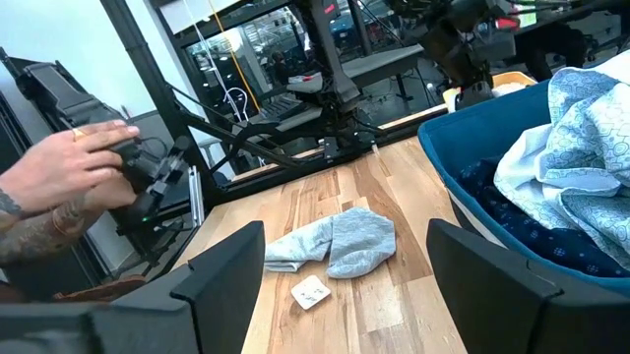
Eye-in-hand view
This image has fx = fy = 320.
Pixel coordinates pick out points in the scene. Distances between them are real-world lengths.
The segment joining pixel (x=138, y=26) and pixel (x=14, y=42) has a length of 2.8 metres.
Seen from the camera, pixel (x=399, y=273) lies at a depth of 0.3 metres.
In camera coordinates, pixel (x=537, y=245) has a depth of 0.2 metres.
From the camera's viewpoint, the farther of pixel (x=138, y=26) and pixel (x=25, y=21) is pixel (x=25, y=21).
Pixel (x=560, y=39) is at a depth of 2.4 metres.
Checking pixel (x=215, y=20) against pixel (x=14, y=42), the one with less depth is pixel (x=14, y=42).
